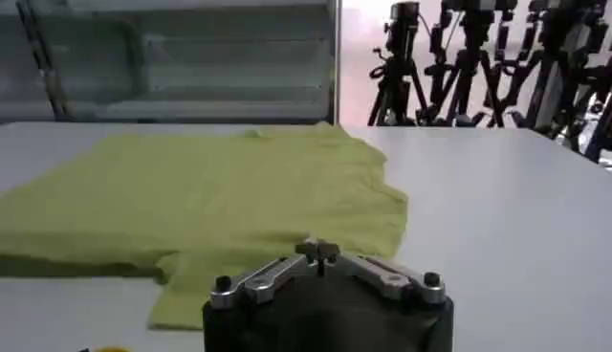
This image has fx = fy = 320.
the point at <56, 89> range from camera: 42 inches
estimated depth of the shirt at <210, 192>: 16 inches
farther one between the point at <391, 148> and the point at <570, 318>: the point at <391, 148>
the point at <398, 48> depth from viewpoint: 44 inches
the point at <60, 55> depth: 43 inches
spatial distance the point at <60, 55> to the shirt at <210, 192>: 44 inches
